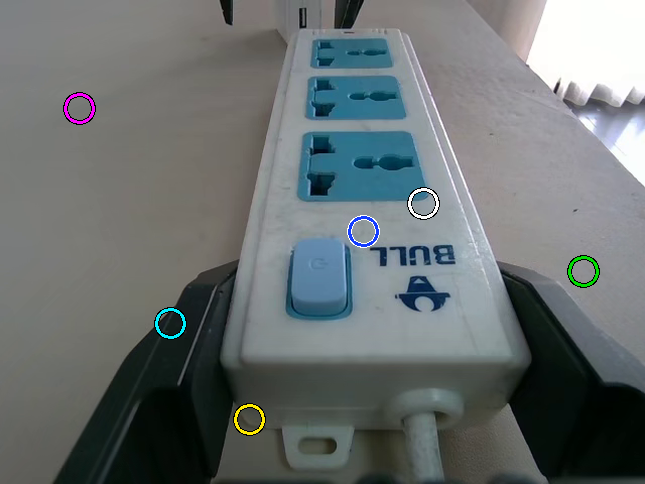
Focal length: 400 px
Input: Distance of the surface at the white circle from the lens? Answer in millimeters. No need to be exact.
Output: 98
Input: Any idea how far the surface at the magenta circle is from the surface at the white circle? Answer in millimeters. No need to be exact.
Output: 186
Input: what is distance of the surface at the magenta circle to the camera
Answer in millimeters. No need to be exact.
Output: 197
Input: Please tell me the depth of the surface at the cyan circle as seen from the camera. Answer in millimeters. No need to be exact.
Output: 70
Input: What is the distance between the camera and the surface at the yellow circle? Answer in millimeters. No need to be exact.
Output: 87
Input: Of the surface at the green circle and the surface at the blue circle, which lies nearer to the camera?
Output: surface at the blue circle
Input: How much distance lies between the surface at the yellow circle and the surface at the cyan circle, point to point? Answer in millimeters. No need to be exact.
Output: 32
